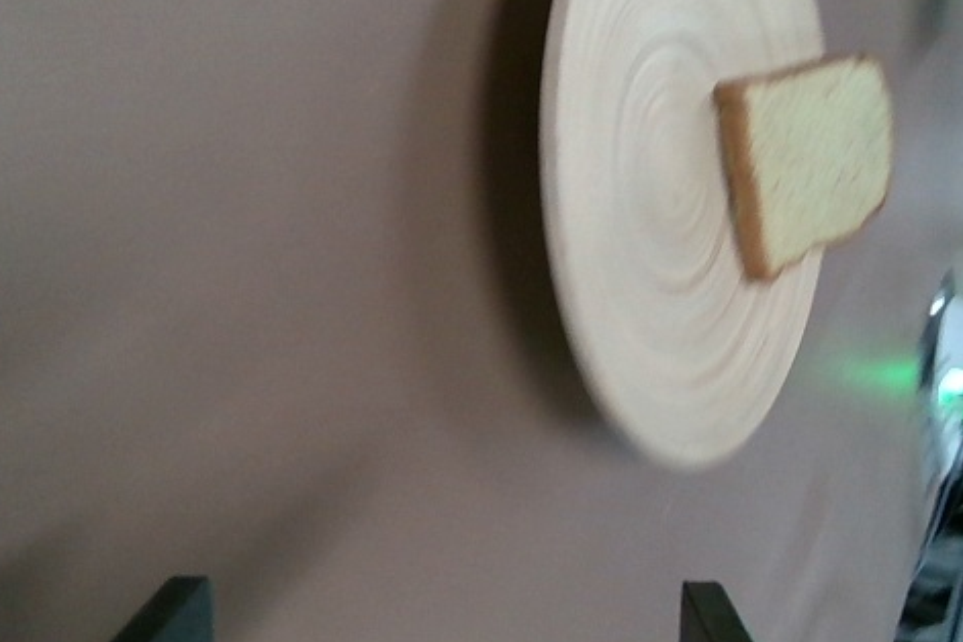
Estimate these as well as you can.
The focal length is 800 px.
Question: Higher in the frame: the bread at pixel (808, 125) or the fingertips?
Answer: the bread at pixel (808, 125)

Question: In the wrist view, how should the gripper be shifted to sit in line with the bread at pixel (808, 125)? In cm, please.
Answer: 18.6 centimeters to the right, 13.4 centimeters up

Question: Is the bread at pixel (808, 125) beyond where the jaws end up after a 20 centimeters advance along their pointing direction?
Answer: yes

